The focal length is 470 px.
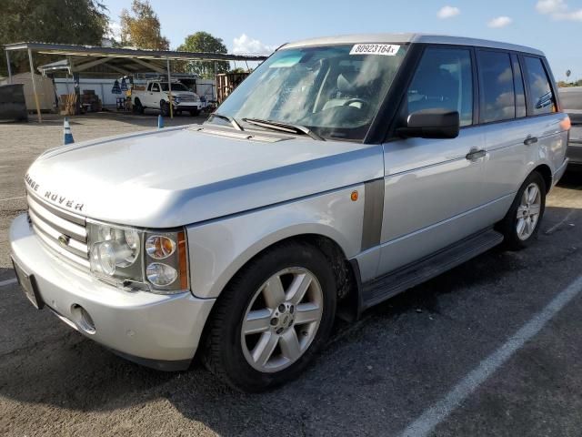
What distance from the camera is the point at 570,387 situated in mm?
2639

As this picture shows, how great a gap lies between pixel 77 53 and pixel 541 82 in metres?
22.0

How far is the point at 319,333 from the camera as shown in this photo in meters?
2.73

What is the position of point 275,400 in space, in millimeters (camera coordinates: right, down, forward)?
(-80, 963, 2498)

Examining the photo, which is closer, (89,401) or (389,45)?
(89,401)

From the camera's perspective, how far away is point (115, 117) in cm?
2569

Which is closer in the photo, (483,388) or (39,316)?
(483,388)

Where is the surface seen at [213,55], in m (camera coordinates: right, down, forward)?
(-3.99, -8.34, 24.17)

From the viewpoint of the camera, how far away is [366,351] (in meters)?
2.94

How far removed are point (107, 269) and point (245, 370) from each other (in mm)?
853

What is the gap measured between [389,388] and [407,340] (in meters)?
0.54

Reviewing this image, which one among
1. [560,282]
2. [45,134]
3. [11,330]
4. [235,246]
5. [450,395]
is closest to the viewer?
[235,246]

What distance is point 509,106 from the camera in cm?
409

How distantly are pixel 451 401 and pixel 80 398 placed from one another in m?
1.96

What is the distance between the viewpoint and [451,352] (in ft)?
9.70

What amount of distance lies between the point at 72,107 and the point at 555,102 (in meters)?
27.8

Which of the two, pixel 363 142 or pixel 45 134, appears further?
pixel 45 134

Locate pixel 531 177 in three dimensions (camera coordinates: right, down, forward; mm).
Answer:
(2326, -391, 4551)

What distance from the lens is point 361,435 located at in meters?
2.25

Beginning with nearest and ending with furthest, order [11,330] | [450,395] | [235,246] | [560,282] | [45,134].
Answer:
[235,246], [450,395], [11,330], [560,282], [45,134]

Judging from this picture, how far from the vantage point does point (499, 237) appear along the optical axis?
4184 mm

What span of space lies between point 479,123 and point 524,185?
45.5 inches

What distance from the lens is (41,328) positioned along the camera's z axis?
3.15m
